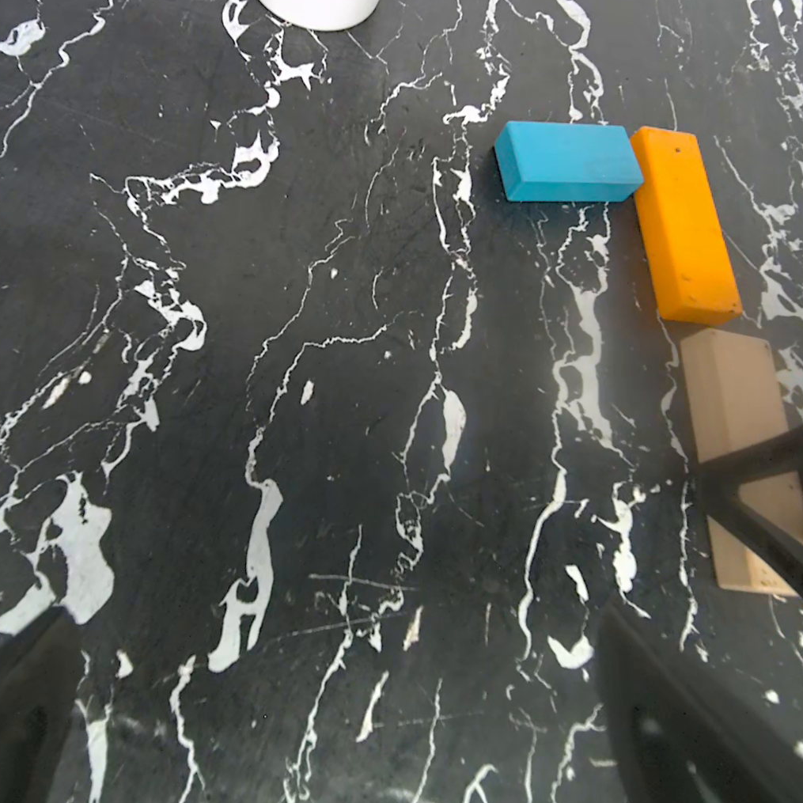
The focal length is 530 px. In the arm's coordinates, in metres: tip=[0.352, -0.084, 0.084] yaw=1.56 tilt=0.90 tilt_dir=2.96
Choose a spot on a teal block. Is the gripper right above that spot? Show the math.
Teal block: at (566, 163)
Where the gripper would land: (287, 611)
Offset right in the picture ≈ 0.112 m
Offset up in the picture ≈ 0.162 m
Picture right, in the arm's axes = (cos(yaw), sin(yaw)) = (cos(1.56), sin(1.56)) = (0.011, 1.000)
Picture up, in the arm's axes = (-sin(yaw), cos(yaw)) = (-1.000, 0.011)
Move = offset right × picture right + offset up × picture up = 0.112 × (0.011, 1.000) + 0.162 × (-1.000, 0.011) = (-0.161, 0.114) m
Target = tip + move = (0.352, -0.084) + (-0.161, 0.114) = (0.191, 0.030) m
Length of the move = √((-0.161)² + 0.114²) = 0.197 m
Lined up (within 0.02 m)? 0.197 ≥ 0.02, so no
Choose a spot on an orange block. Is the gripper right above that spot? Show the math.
Orange block: at (672, 240)
Where the gripper would land: (287, 611)
Offset right in the picture ≈ 0.158 m
Offset up in the picture ≈ 0.132 m
Picture right, in the arm's axes = (cos(yaw), sin(yaw)) = (cos(1.56), sin(1.56)) = (0.011, 1.000)
Picture up, in the arm's axes = (-sin(yaw), cos(yaw)) = (-1.000, 0.011)
Move = offset right × picture right + offset up × picture up = 0.158 × (0.011, 1.000) + 0.132 × (-1.000, 0.011) = (-0.130, 0.159) m
Target = tip + move = (0.352, -0.084) + (-0.130, 0.159) = (0.222, 0.075) m
Length of the move = √((-0.130)² + 0.159²) = 0.205 m
Lined up (within 0.02 m)? 0.205 ≥ 0.02, so no
